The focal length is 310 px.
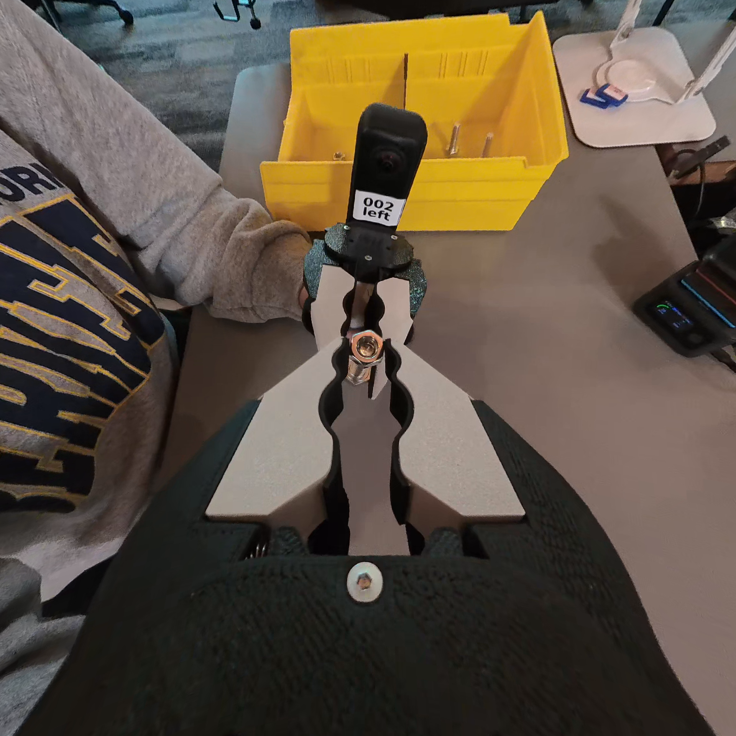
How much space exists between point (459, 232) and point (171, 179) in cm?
31.8

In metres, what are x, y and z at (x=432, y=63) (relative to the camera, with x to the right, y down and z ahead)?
(0.077, -0.365, 0.370)

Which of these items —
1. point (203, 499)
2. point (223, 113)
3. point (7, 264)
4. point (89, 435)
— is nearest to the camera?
point (203, 499)

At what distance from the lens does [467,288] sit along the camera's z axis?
35.3 cm

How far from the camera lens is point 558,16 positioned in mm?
1492

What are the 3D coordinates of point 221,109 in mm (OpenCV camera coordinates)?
(-721, -1269, 1518)

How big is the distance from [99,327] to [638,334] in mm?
523

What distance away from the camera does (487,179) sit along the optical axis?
0.971 feet

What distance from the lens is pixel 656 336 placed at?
1.045 ft

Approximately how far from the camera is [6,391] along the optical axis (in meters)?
0.22

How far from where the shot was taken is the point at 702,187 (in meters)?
0.38

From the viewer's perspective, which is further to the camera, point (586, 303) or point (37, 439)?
point (586, 303)

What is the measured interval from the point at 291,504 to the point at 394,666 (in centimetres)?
3.3

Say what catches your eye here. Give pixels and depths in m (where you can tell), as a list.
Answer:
- yellow bin (449, 184): 0.305 m
- bolt (357, 374): 0.178 m
- small nut (338, 155)
- screen (672, 314): 0.293 m
- grey table (518, 318): 0.337 m

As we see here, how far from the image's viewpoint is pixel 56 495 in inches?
10.20

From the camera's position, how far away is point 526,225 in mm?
373

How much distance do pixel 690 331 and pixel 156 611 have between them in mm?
416

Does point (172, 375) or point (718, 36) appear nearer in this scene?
point (172, 375)
